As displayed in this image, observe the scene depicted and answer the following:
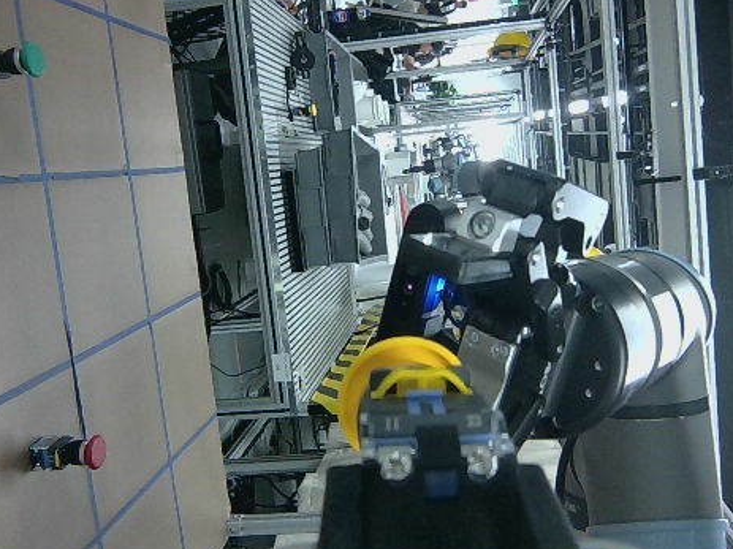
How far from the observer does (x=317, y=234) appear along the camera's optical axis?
2.33m

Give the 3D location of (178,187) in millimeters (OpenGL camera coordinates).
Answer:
(-346, 161, -1351)

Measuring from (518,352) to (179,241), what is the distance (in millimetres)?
1157

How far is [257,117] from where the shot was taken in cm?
205.2

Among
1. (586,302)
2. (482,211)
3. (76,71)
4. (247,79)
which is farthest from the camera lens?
(247,79)

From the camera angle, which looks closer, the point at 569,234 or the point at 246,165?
the point at 569,234

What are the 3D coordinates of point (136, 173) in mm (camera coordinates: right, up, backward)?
(-370, 164, -1184)

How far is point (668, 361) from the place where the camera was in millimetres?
359

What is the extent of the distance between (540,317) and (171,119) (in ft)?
3.98

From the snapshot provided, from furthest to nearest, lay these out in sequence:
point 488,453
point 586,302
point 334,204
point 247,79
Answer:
1. point 334,204
2. point 247,79
3. point 586,302
4. point 488,453

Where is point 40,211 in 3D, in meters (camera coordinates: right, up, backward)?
(-0.405, 0.079, -0.915)

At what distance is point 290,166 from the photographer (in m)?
2.31

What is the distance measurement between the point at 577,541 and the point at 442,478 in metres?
0.03

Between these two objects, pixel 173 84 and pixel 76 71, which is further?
pixel 173 84

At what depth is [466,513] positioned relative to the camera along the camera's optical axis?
14.3 centimetres

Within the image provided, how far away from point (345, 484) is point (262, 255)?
6.471ft

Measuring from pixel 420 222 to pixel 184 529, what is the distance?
1106 mm

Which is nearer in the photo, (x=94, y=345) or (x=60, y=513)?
(x=60, y=513)

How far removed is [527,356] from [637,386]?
78mm

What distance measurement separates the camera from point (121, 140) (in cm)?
114.1

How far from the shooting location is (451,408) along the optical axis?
0.16 m

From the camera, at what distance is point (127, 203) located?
1.14 meters

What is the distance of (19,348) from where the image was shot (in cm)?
85.5
